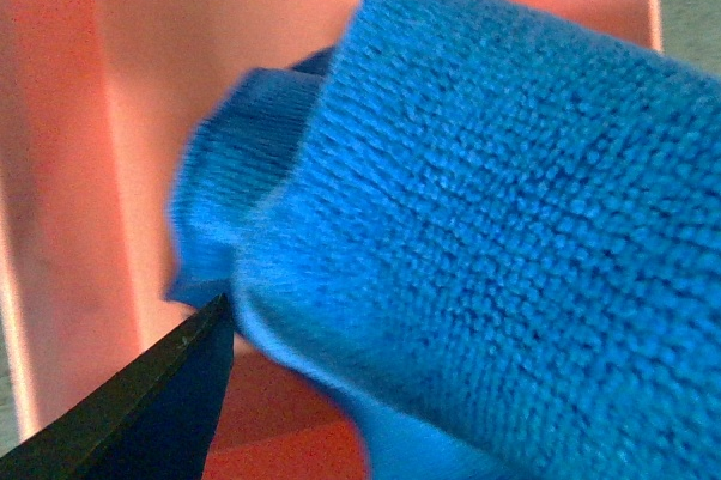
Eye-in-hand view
Which half of the photo should I crop off to remove the part of the blue towel at (503, 254), left or right?
Answer:
right
To keep the part of the blue towel at (503, 254) in the shot while discarding one half, right or left, which half goes?
Answer:
left
To drag the salmon-pink bin at (180, 48) toward the middle of the image, which side of it do you hold, left or right?
Answer:
right
Which way, left or right, is the correct direction to pan the camera to centre the salmon-pink bin at (180, 48)?
Answer:
left
